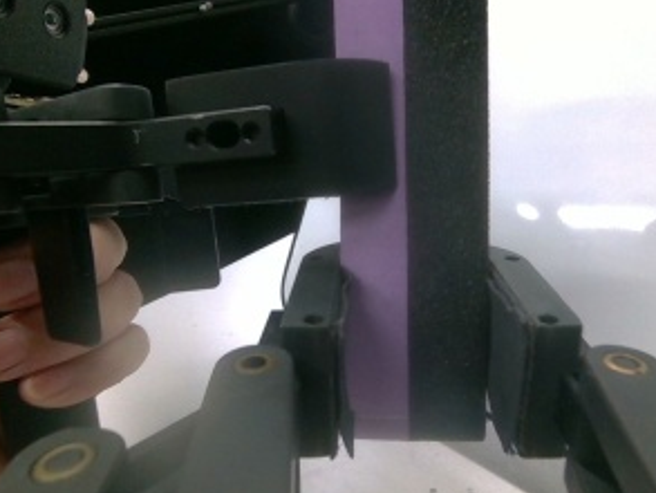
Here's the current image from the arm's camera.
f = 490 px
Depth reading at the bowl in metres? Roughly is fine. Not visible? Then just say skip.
skip

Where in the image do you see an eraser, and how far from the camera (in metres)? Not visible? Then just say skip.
[413, 211], 0.08 m

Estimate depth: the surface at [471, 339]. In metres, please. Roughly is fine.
0.08

